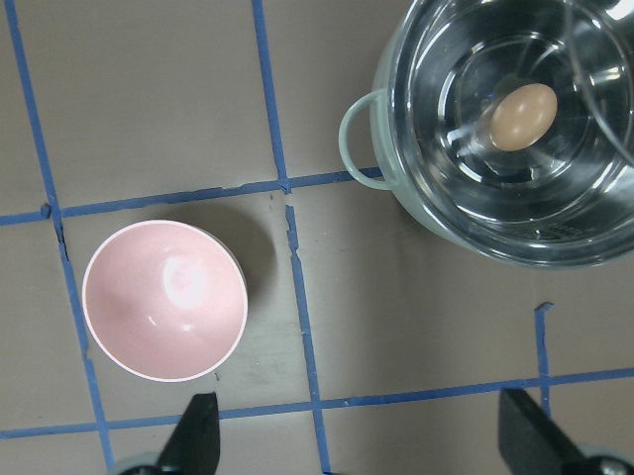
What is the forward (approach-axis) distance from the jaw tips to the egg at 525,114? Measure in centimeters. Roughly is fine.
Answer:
22 centimeters from the fingertips.
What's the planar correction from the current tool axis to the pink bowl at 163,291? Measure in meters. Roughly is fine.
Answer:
It's 0.17 meters to the left and 0.03 meters down in the gripper's frame.
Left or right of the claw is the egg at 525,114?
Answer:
Hmm, right.
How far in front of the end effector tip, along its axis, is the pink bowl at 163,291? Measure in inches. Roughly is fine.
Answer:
Still 12 inches.
